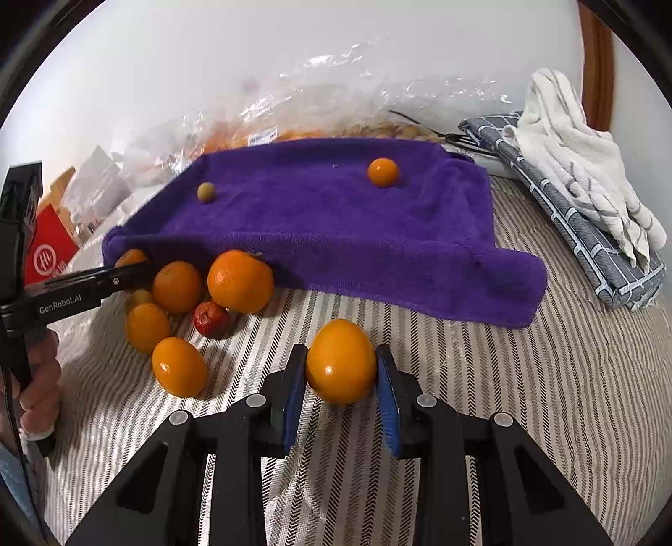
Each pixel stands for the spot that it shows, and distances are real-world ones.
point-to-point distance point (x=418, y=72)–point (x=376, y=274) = 340mm
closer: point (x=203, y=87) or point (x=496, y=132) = point (x=496, y=132)
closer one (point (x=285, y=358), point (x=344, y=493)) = point (x=344, y=493)
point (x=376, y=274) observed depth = 149mm
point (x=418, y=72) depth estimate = 270mm
